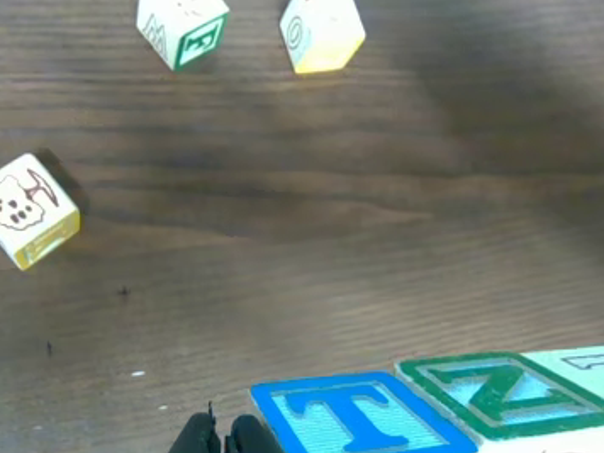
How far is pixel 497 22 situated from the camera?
0.360 m

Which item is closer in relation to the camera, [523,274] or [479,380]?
[479,380]

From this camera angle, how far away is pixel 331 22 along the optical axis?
0.276 metres

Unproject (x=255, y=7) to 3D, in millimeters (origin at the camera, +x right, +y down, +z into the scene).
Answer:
(-26, -118, 301)

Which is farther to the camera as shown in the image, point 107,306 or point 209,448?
point 107,306

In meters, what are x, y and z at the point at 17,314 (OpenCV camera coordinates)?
(-0.117, 0.036, 0.212)

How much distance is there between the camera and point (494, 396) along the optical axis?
0.101 meters

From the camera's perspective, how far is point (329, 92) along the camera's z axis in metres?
0.300

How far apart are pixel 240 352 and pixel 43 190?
0.351 feet

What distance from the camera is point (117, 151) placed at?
0.815 ft

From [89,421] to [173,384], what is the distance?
0.037 meters

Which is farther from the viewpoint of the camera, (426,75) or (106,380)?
(426,75)

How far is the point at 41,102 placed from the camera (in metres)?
0.243

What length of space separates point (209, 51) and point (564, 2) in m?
0.247

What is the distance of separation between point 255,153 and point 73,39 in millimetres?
104

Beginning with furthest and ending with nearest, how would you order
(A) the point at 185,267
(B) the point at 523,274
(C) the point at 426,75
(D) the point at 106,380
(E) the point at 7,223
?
1. (C) the point at 426,75
2. (B) the point at 523,274
3. (A) the point at 185,267
4. (D) the point at 106,380
5. (E) the point at 7,223

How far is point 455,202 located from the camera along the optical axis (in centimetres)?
30.6

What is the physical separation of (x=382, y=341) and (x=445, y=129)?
127 mm

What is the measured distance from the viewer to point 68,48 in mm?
256

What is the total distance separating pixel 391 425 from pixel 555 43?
1.140ft

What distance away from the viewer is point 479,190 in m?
0.314

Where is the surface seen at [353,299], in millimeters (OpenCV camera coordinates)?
(24, 35, 267)

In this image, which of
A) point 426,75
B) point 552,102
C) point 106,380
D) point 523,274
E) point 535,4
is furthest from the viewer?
point 535,4
